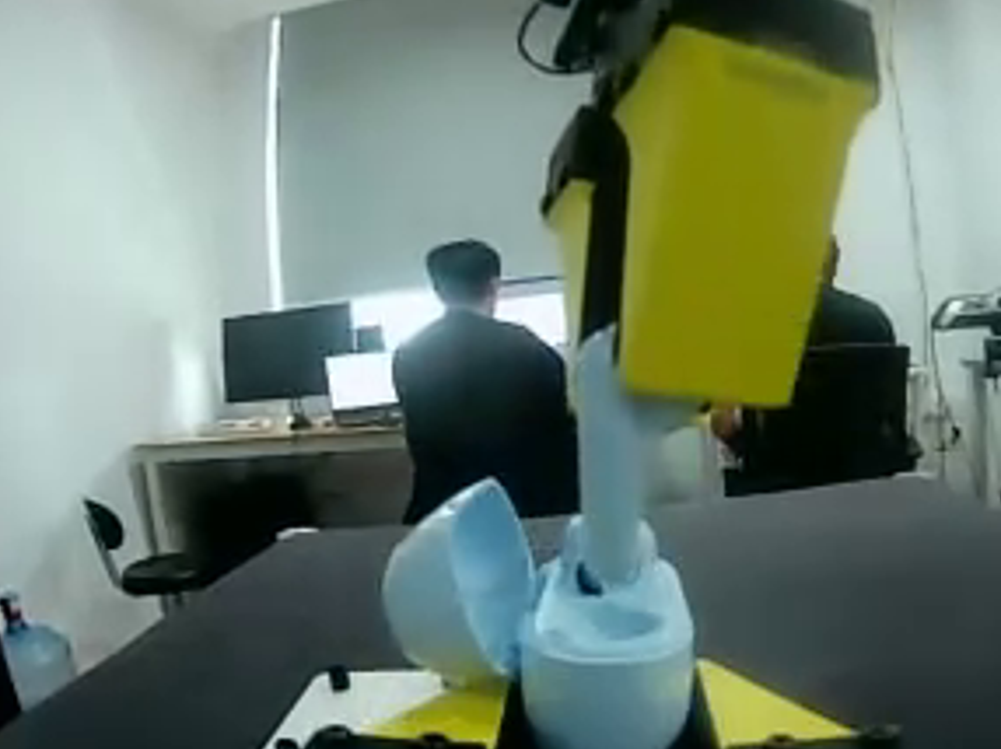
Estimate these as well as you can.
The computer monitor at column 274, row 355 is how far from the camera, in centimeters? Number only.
250.2
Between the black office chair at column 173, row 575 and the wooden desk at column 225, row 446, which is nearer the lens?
black office chair
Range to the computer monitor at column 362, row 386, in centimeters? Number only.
235.3
